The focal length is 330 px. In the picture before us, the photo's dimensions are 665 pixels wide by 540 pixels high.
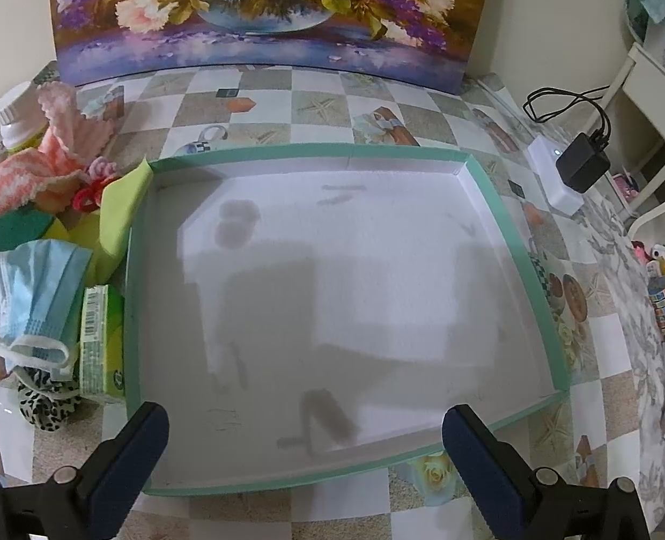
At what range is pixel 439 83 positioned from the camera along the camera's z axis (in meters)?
0.406

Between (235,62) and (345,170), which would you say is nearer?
(345,170)

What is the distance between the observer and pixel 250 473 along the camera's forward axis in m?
0.158

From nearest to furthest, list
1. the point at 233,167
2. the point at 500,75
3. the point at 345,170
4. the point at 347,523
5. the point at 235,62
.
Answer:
the point at 347,523, the point at 233,167, the point at 345,170, the point at 235,62, the point at 500,75

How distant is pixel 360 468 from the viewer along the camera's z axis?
0.496 feet

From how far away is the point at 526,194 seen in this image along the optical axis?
33.2cm

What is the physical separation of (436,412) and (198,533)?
0.169m

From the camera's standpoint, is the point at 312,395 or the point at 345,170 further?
the point at 345,170

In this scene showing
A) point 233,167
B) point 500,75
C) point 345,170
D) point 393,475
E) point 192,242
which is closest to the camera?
point 393,475

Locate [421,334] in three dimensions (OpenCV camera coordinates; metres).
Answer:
(0.062, 0.043, 0.220)

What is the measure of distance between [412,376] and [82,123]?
1.192 feet

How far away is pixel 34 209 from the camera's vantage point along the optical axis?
18.0 centimetres

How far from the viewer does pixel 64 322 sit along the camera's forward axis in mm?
136

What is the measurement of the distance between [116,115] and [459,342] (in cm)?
41.6

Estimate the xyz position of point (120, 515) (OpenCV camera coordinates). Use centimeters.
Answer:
(-5.5, 6.3, 5.4)

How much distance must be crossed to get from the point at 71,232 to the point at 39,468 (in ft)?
0.623

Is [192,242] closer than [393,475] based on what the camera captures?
No

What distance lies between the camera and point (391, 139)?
31.9cm

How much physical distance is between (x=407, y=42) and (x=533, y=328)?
1.245 feet

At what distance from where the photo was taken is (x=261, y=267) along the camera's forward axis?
0.728 feet

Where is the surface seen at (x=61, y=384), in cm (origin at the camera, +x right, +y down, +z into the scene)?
(-15.8, 6.3, 13.6)

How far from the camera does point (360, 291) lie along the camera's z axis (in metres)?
0.227

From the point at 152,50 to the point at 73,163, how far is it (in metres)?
0.223
